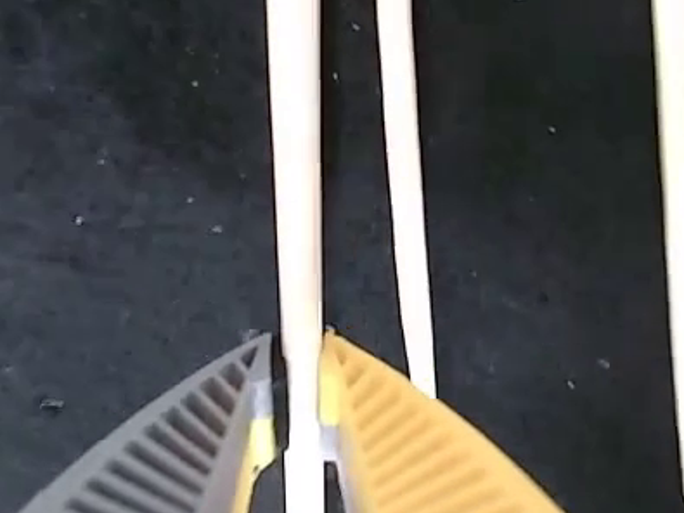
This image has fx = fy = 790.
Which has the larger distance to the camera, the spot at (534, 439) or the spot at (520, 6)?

the spot at (534, 439)

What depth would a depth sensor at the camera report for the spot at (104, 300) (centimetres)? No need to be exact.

approx. 17 cm

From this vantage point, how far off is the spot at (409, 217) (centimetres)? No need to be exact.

approx. 16 cm

